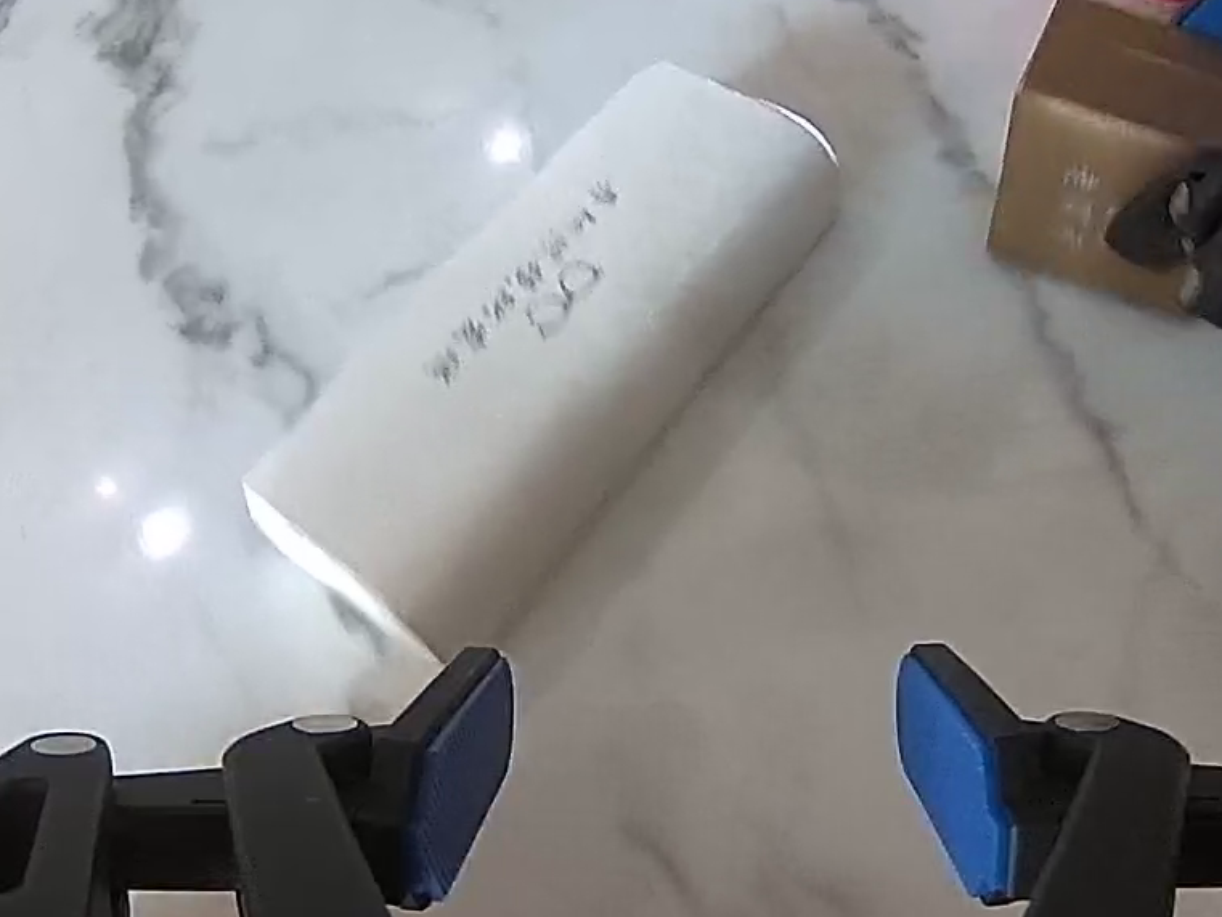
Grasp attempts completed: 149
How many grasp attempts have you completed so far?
149 grasp attempts
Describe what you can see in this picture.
A white oblong object with dark markings lies diagonally on a glossy marble-patterned surface in front of two open gripper fingers, with part of a brown box-like object at the upper right.
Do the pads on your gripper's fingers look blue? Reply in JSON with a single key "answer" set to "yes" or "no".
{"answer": "yes"}
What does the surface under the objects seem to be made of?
It seems to be made of polished marble or a marble-look material.
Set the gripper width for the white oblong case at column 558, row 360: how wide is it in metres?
Around 0.061 meters.
